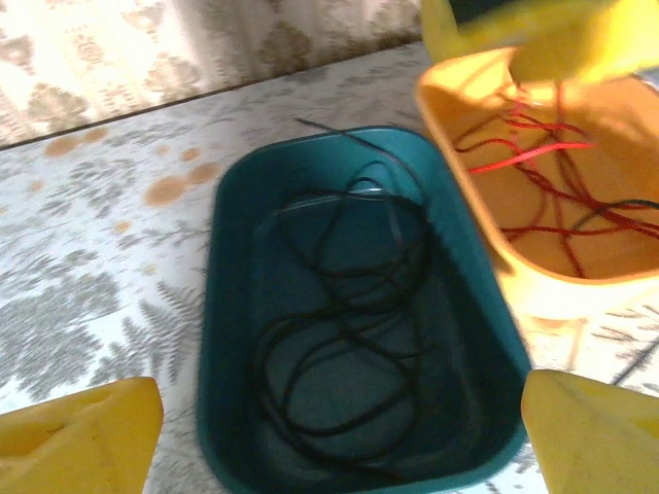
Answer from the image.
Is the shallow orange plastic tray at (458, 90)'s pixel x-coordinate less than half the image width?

no

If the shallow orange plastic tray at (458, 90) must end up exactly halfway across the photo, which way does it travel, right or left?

left

